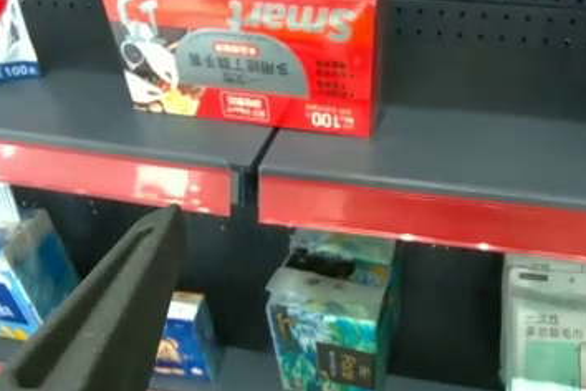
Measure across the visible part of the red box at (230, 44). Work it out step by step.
Physical size ≈ 22.9 cm
Edges: (115, 35), (379, 56)
Size in pixels = √((379 − 115)² + (56 − 35)²) = 265 px
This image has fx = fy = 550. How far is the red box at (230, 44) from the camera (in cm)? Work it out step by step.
Distance = focal length × physical size ÷ size in pixels = 550 × 22.9 ÷ 265 = 47.5 cm
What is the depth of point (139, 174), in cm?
46.1
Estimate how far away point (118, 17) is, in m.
0.456
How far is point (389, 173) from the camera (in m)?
0.444
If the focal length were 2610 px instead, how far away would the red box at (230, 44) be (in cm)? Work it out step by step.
Distance = focal length × physical size ÷ size in pixels = 2610 × 22.9 ÷ 265 = 225.5 cm
